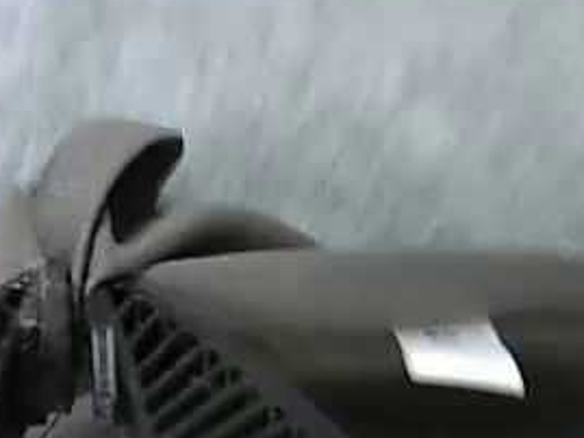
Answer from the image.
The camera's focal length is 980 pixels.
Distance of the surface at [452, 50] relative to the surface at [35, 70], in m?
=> It's about 0.126 m.
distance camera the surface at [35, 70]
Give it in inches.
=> It's 10.9 in away.
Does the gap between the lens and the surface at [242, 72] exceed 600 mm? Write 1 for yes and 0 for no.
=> 0
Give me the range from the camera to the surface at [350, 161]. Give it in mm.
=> It's 299 mm away.
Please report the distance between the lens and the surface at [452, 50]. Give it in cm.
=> It's roughly 30.9 cm from the lens.
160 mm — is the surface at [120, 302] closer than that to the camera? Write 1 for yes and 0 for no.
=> 1
